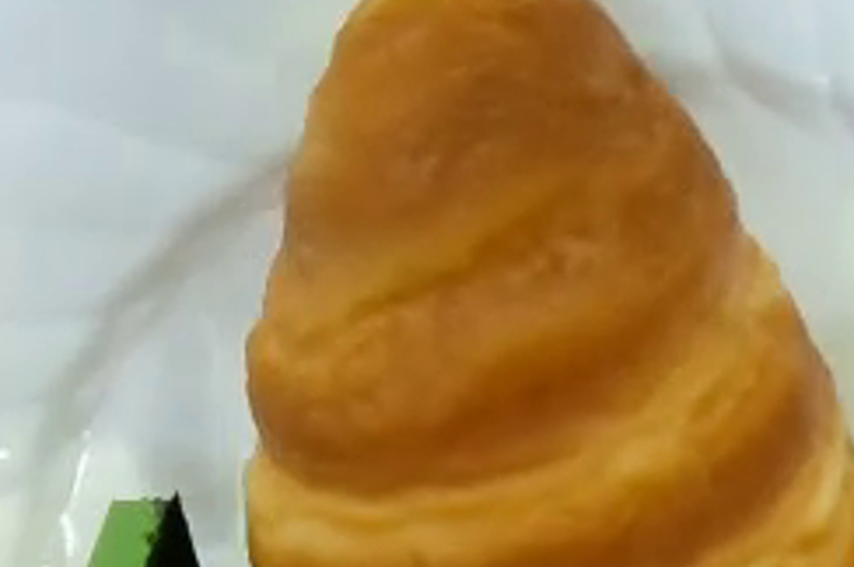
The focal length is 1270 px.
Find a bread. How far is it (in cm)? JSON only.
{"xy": [558, 442], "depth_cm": 10.7}
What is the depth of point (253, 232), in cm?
13.3
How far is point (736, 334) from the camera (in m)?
0.11
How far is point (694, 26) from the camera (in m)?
0.13
